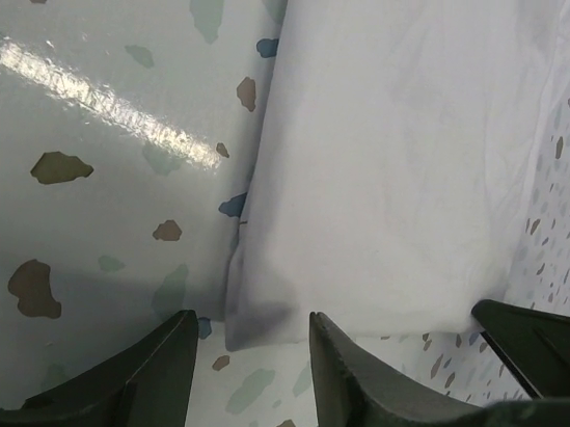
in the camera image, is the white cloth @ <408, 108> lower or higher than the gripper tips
Higher.
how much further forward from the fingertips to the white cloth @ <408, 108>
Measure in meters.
0.078 meters.
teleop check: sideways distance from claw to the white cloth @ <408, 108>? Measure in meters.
0.066 meters to the right.
